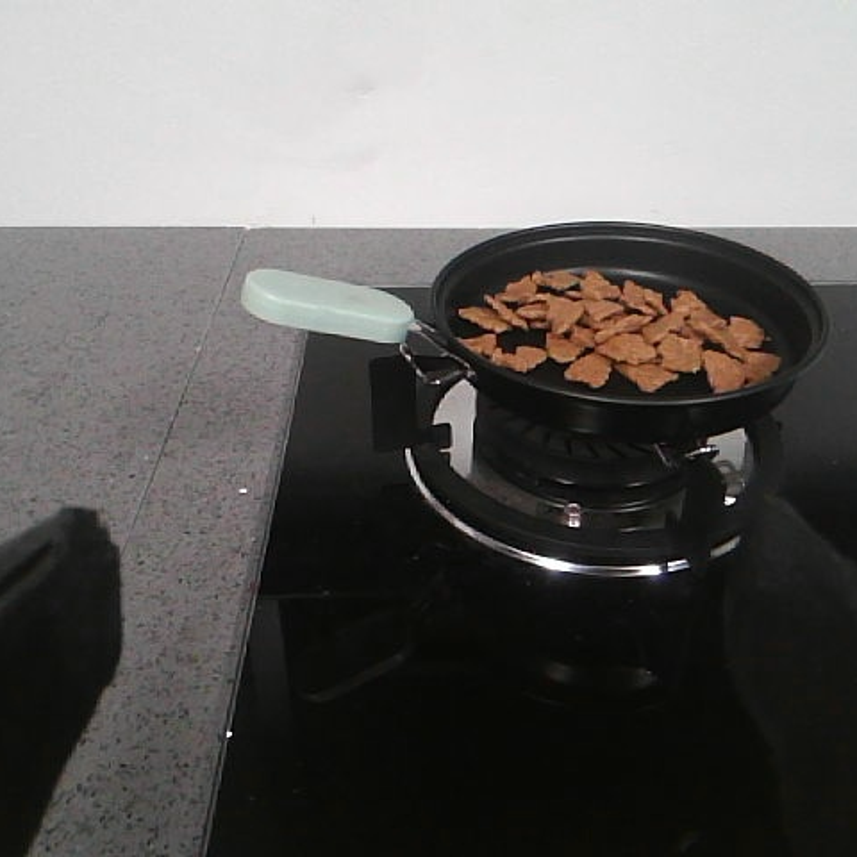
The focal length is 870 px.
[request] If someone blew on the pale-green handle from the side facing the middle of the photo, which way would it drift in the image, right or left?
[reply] left
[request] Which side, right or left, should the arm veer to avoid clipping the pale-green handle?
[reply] right
